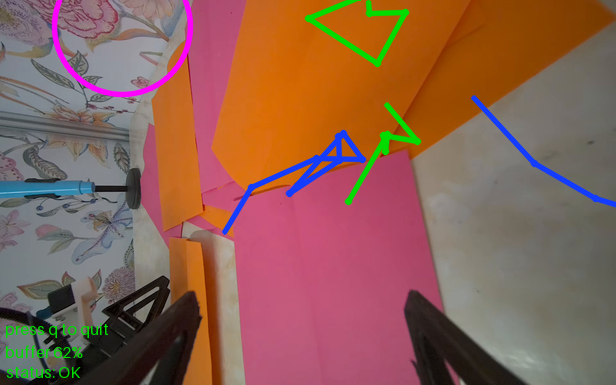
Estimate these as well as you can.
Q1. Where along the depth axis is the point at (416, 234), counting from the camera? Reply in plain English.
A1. I'd estimate 0.138 meters.

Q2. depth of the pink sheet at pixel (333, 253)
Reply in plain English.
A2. Its depth is about 0.178 meters.

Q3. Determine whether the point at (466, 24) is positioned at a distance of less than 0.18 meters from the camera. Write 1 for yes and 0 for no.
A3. 1

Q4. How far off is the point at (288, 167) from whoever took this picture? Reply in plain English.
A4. 0.216 meters, roughly.

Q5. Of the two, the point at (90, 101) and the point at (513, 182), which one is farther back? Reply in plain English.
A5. That's the point at (90, 101).

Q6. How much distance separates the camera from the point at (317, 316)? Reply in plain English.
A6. The point at (317, 316) sits about 0.189 meters away.

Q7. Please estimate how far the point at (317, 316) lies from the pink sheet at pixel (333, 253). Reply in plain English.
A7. That's roughly 0.057 meters.

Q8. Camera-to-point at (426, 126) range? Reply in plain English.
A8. It's about 0.136 meters away.

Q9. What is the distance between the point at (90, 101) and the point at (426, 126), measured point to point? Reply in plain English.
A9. approx 0.813 meters

